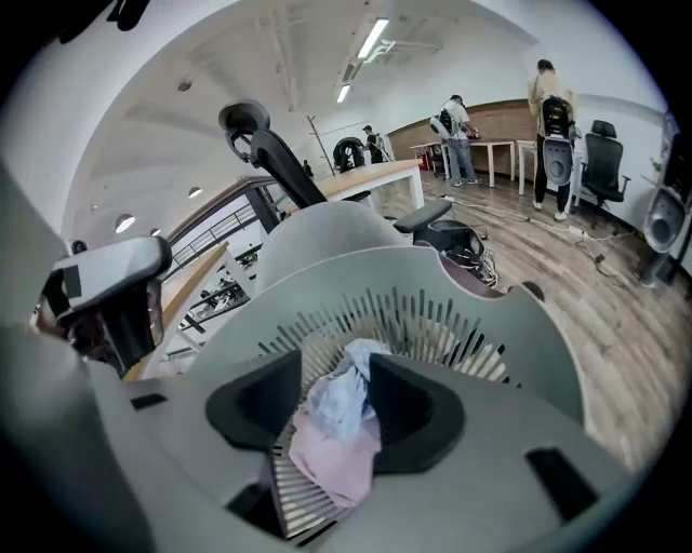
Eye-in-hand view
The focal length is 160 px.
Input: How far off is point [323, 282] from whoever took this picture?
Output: Roughly 20.2 centimetres
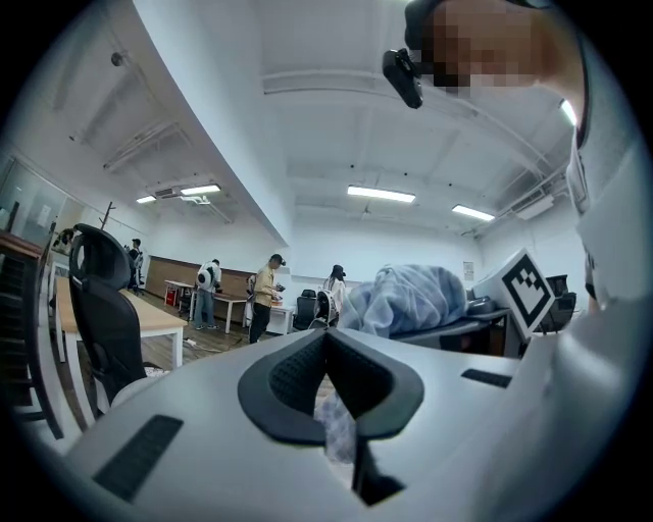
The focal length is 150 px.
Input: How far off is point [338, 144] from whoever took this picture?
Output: Roughly 212.9 centimetres
